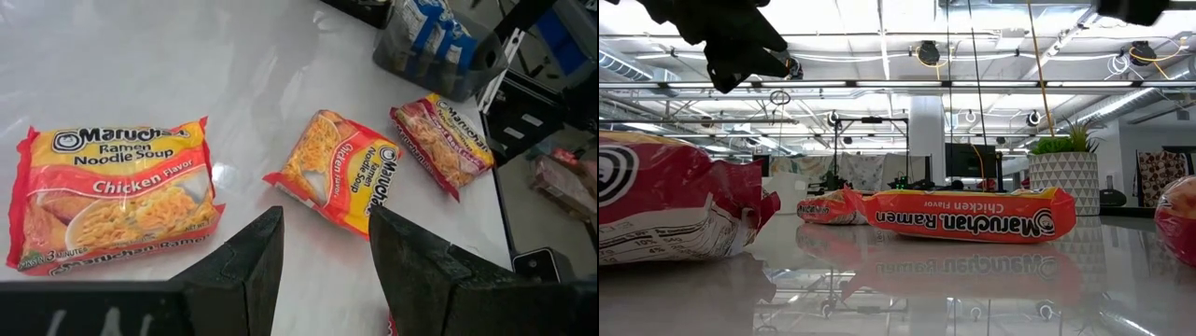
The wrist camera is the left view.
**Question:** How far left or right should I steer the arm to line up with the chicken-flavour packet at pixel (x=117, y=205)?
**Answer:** 140 mm left

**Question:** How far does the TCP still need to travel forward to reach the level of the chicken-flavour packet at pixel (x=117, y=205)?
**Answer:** 94 mm

